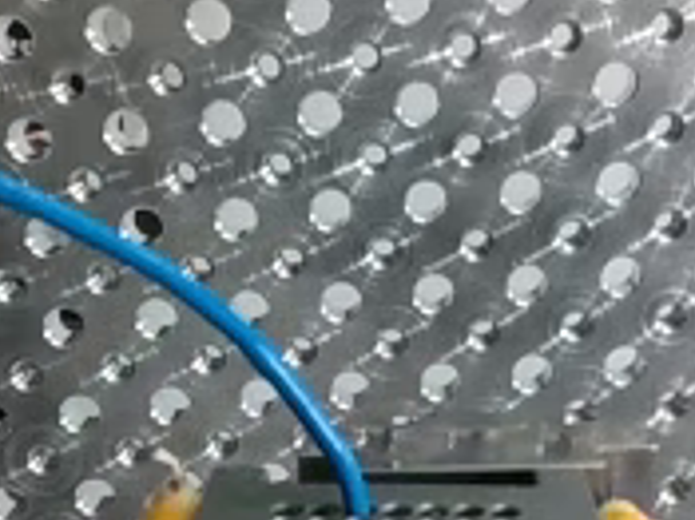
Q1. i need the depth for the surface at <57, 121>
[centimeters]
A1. 24.0 cm or so.

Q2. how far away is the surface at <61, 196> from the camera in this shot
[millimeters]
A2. The depth is 245 mm.

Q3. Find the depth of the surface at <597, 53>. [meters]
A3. 0.235 m from the camera.

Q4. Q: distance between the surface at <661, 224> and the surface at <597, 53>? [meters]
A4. Looks like 0.038 m.

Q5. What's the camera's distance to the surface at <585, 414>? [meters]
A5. About 0.254 m from the camera.

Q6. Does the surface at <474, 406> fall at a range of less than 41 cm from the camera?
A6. Yes

